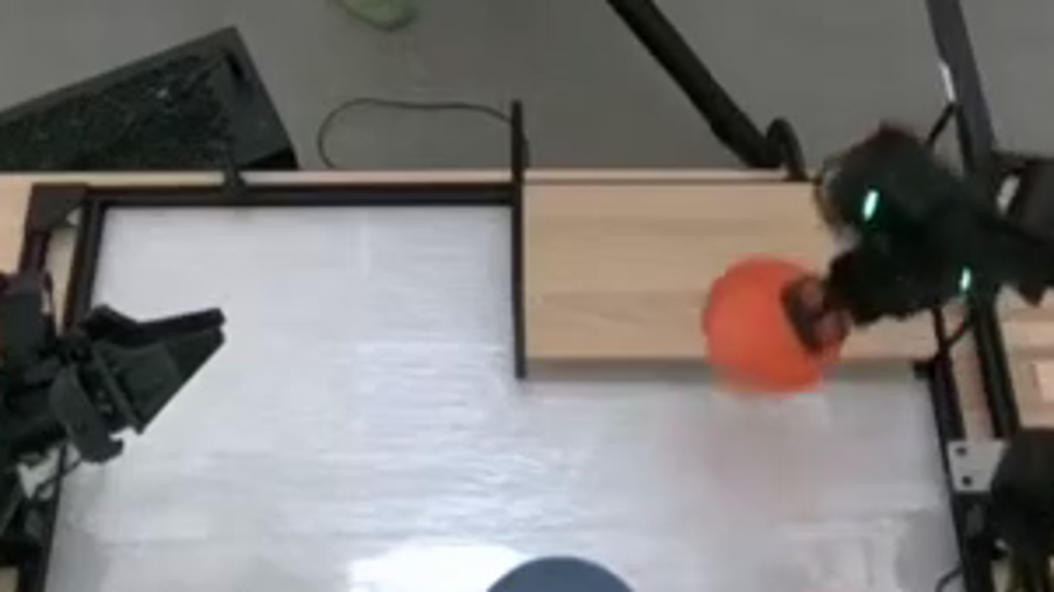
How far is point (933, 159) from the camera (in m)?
0.71
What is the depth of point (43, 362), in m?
0.68
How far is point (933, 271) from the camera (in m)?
0.76
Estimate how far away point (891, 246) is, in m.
0.79
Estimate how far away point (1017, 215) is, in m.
0.67
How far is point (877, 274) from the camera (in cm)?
81.4
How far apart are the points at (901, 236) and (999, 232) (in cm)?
6.4
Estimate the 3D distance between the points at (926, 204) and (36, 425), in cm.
58.0
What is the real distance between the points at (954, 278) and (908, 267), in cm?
3.9
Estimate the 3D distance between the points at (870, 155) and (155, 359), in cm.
47.6
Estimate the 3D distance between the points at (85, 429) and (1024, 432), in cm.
74.1
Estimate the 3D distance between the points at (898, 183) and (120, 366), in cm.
50.0
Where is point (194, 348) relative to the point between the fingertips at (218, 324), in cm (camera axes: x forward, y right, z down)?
-3.3, -0.7, 1.6
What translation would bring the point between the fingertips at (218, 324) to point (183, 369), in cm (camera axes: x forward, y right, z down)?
-3.4, -1.4, 2.9
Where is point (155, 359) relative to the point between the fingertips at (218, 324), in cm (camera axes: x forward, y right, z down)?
-4.1, -2.9, 2.2
